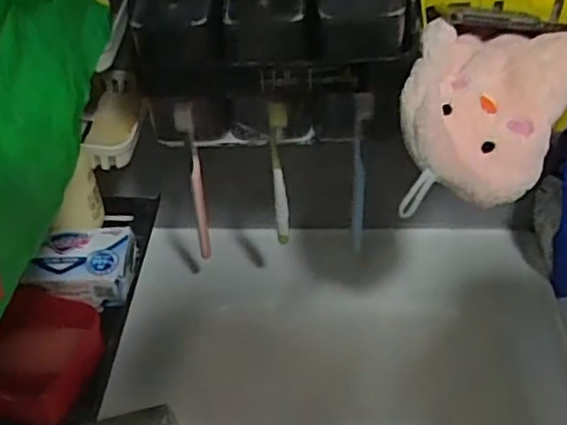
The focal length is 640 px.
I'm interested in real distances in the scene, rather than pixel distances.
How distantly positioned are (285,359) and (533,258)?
281 millimetres

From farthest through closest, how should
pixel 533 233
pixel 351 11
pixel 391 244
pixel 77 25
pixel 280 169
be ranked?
pixel 391 244 → pixel 533 233 → pixel 280 169 → pixel 351 11 → pixel 77 25

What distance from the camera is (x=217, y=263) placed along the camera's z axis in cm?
73.7

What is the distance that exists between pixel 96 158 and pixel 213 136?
4.24 inches

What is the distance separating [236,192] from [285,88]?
0.22 m

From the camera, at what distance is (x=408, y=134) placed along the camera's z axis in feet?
1.61

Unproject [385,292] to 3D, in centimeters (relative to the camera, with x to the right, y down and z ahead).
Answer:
(11.2, 8.9, 71.7)

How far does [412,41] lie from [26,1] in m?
0.36

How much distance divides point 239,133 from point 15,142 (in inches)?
14.26

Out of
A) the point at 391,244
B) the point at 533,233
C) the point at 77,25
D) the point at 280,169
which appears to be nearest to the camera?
the point at 77,25

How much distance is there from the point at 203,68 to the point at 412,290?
0.35 metres

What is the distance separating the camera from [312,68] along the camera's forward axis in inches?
20.11

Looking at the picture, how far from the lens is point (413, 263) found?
734mm

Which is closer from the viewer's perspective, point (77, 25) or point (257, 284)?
point (77, 25)

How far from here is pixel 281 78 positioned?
20.33 inches

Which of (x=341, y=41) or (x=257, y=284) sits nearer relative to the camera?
(x=341, y=41)

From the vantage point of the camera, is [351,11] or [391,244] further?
[391,244]

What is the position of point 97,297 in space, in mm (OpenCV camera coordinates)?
(-145, 66, 488)

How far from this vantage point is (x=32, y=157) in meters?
0.20

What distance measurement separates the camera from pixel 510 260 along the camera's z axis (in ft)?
2.30

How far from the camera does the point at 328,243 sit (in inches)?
30.44

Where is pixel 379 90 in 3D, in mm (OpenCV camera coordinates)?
(75, -96, 530)

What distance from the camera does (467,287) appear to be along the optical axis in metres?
0.70
